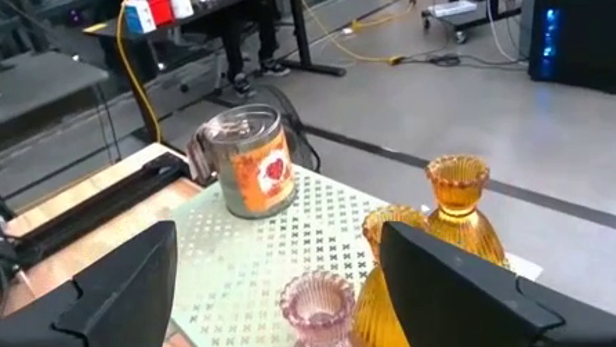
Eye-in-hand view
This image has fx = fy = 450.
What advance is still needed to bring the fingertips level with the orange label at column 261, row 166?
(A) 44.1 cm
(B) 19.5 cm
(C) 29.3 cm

C

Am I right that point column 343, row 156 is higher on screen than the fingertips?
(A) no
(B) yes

B

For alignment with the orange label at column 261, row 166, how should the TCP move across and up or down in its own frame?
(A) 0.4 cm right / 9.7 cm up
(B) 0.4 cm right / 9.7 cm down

B

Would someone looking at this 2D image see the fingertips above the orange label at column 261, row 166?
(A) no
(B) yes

A

